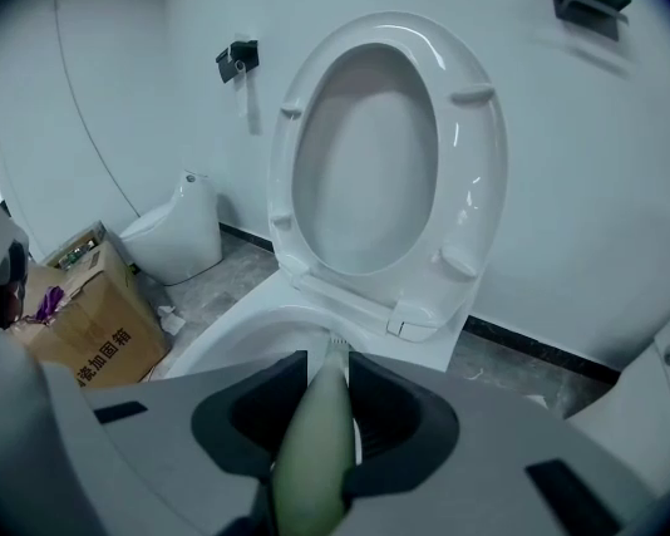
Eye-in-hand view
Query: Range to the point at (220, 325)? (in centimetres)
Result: It's 31.4cm away.
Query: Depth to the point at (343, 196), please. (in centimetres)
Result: Roughly 30.8cm from the viewpoint.
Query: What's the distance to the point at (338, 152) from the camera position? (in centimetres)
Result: Close to 28.1cm.
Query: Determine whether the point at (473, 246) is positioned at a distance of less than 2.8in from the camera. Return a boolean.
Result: false
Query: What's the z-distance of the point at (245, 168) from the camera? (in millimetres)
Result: I'd say 917mm.
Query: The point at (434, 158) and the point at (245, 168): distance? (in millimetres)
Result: Close to 1048mm.
